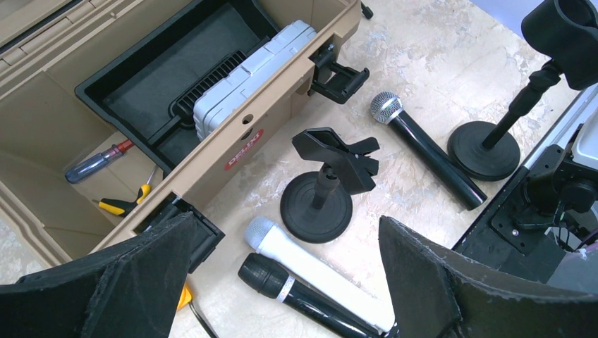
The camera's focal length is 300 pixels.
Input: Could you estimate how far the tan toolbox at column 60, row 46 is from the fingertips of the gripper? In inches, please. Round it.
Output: 14 in.
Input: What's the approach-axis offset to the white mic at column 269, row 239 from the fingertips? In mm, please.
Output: 122 mm.
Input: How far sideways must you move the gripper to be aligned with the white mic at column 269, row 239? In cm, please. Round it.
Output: Left 4 cm.
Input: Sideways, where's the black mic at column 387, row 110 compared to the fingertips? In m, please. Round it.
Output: Right 0.14 m.
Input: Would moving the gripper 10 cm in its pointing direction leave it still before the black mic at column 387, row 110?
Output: Yes.
